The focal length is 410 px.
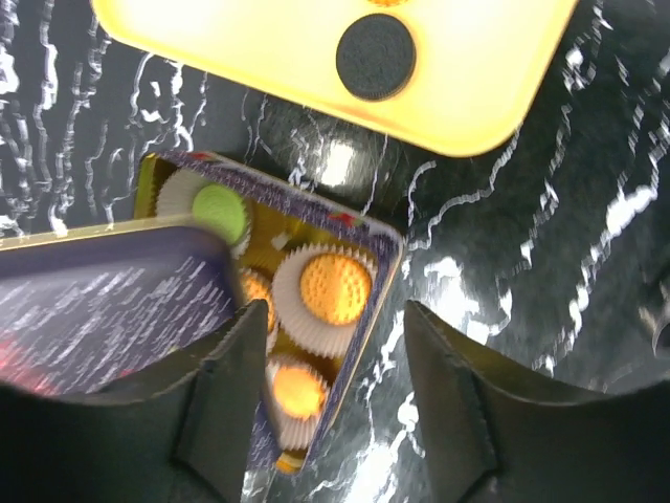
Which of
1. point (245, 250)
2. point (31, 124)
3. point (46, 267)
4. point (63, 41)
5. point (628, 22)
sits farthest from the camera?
point (31, 124)

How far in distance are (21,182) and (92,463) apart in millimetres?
431

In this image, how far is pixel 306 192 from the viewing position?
0.275m

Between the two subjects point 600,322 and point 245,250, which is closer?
point 600,322

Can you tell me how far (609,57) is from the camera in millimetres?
207

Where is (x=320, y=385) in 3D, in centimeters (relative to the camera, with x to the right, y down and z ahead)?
(-1.3, 8.9, 28.2)

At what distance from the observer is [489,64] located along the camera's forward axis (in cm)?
22.3

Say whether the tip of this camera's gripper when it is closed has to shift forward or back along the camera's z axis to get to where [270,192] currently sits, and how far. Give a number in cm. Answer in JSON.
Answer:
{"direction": "forward", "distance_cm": 9.6}

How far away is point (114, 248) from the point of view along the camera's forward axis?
0.126m

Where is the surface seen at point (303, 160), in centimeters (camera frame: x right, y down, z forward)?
(-2.4, -6.4, 27.7)

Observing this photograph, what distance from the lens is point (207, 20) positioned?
0.275 meters

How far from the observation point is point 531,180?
0.232m

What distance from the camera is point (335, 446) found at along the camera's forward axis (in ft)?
1.047

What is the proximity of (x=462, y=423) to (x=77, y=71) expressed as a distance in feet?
1.264

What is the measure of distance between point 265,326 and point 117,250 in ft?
0.175

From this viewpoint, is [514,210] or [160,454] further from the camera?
[514,210]

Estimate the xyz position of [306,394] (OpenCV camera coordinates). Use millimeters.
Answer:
(-23, 96, 285)

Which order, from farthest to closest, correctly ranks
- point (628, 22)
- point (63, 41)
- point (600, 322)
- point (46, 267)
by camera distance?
1. point (63, 41)
2. point (600, 322)
3. point (628, 22)
4. point (46, 267)

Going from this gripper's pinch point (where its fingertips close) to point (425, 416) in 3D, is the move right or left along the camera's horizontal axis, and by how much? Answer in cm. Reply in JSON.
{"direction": "right", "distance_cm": 2.6}

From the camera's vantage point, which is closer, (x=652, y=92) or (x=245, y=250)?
(x=652, y=92)

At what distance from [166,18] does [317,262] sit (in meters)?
0.202

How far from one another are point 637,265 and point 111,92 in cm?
38.0

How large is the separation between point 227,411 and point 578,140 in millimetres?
221

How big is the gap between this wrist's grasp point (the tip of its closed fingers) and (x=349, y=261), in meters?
0.115

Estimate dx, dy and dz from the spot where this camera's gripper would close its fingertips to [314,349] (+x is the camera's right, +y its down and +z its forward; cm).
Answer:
(-1.5, 4.3, 12.6)

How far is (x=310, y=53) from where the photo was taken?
0.255m

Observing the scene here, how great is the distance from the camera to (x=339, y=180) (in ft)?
0.888
